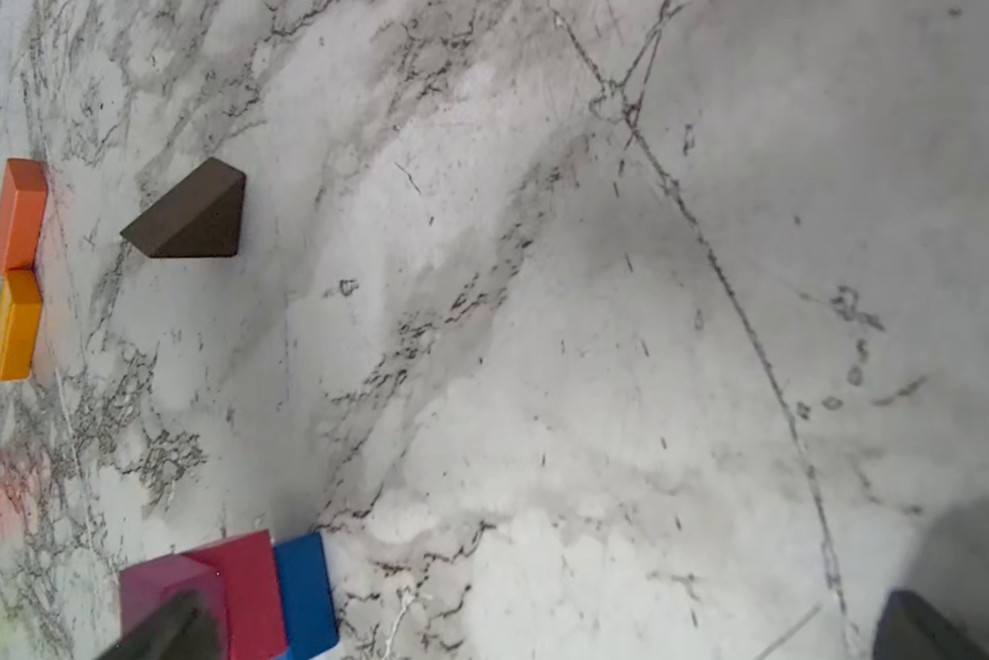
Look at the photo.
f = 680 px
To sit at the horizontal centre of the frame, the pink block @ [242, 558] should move right.
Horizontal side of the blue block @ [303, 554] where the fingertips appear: right
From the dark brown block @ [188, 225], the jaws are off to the right as seen in the photo.
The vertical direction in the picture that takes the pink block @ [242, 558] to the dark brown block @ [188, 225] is up.
